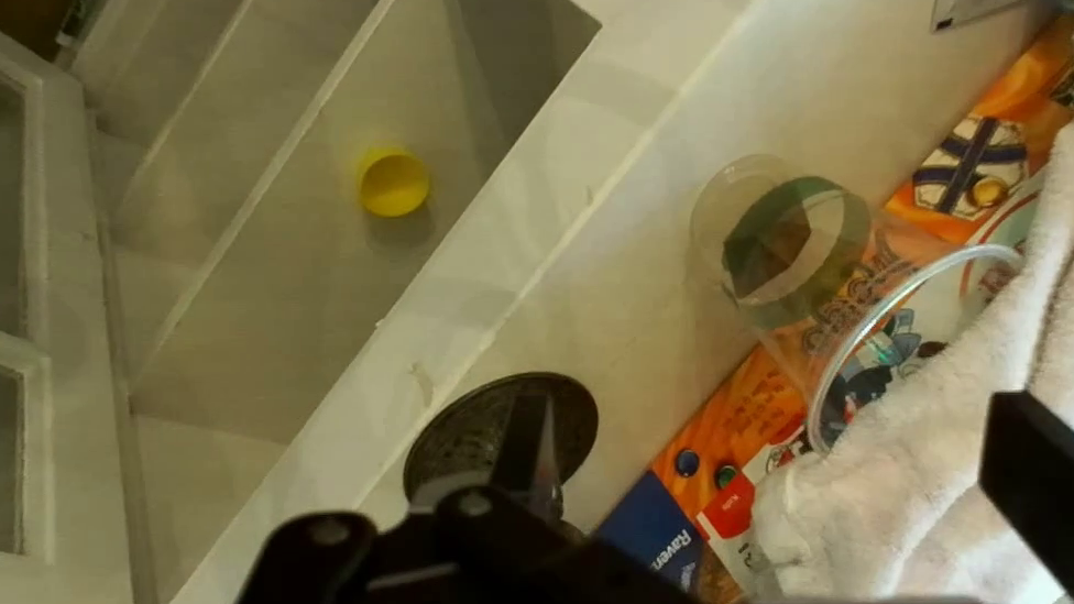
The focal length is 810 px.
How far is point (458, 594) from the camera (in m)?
0.113
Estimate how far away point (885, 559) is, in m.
0.272
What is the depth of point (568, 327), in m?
0.339
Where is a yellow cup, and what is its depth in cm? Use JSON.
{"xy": [393, 176], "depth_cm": 66.5}
